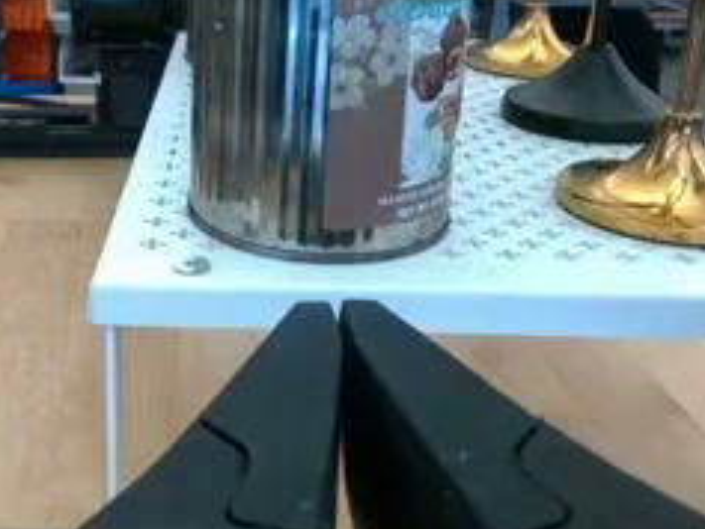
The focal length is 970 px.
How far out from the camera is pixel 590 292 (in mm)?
247

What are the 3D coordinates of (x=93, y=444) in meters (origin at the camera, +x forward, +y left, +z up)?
(0.402, 0.110, -0.075)

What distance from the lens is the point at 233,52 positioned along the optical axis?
23.5 cm

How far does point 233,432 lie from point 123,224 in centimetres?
20.4

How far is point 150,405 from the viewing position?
43.0 cm

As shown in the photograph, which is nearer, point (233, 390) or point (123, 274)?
point (233, 390)

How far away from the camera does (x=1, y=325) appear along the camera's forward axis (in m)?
0.486

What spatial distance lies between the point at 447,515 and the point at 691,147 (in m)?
0.248

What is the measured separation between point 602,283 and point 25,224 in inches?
17.66

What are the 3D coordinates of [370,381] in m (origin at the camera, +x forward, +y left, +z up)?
(0.087, -0.001, -0.010)

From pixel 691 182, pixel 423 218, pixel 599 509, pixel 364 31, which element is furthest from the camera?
pixel 691 182

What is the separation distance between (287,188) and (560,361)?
29.0 centimetres

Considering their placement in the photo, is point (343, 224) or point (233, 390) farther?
point (343, 224)

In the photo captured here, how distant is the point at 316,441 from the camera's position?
2.84 inches

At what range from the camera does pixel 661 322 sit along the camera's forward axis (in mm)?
250

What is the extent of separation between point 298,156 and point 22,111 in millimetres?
594

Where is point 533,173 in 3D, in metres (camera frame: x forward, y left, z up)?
(0.331, -0.059, 0.031)

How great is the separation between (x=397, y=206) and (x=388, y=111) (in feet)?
0.086

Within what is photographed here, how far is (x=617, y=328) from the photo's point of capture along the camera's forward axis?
24.9cm

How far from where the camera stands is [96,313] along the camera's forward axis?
0.768 ft

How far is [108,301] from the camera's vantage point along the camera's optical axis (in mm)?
233

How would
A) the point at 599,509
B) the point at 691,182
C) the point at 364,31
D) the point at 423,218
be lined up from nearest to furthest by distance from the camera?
1. the point at 599,509
2. the point at 364,31
3. the point at 423,218
4. the point at 691,182

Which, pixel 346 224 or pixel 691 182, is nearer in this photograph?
pixel 346 224
